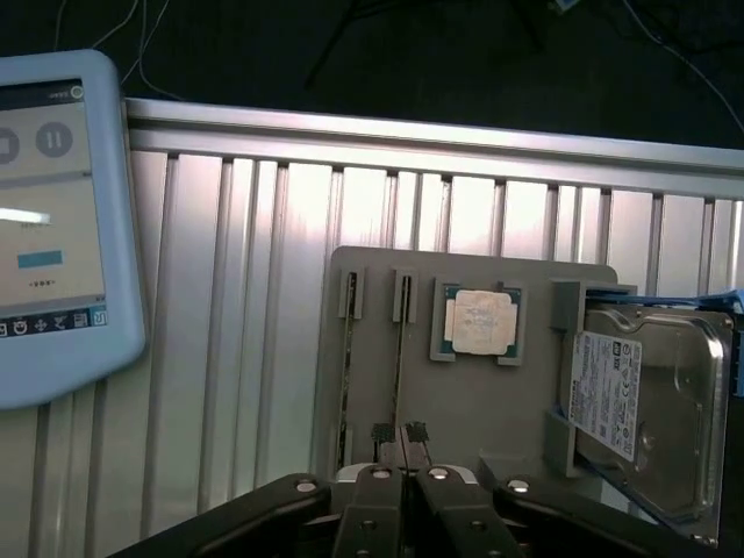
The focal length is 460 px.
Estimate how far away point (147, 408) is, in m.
0.326
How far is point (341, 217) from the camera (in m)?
0.332
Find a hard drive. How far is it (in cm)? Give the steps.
Pixel: (672, 473)
Endpoints: (644, 507), (660, 308)
Apparent size = √((660 − 644)² + (507 − 308)²) = 200 px
True size ≈ 9.7 cm
Distance from the camera = focal length × true size ÷ apparent size = 460 × 9.7 ÷ 200 = 22.3 cm
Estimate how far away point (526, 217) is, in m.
0.335
